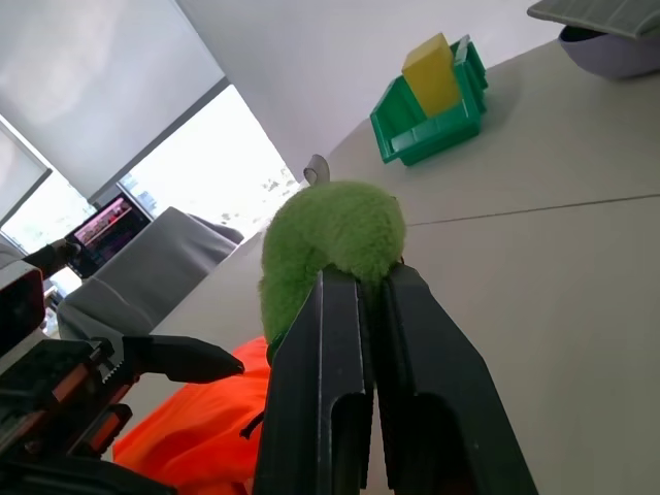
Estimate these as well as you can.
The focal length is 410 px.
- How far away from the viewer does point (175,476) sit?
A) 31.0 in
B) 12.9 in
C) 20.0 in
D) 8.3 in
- D
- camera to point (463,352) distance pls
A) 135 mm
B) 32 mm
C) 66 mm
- C
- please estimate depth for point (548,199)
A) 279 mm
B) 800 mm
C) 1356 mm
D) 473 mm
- A
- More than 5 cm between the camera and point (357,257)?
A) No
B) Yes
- B
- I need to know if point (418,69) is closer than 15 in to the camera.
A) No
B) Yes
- A
